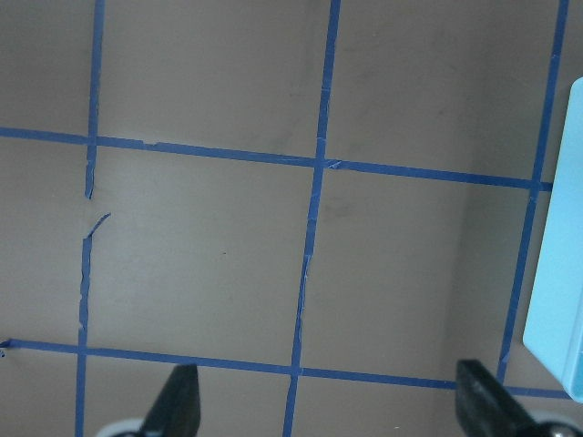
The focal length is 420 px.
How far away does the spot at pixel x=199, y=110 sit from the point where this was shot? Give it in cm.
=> Its depth is about 45.0 centimetres.
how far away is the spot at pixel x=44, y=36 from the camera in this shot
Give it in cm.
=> Somewhere near 43.9 centimetres.
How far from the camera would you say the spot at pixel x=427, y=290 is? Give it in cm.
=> The depth is 47.6 centimetres.
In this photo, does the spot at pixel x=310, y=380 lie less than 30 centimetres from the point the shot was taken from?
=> No.
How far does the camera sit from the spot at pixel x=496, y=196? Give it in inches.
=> About 18.2 inches.
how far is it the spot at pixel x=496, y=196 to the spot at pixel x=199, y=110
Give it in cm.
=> Somewhere around 33.6 centimetres.
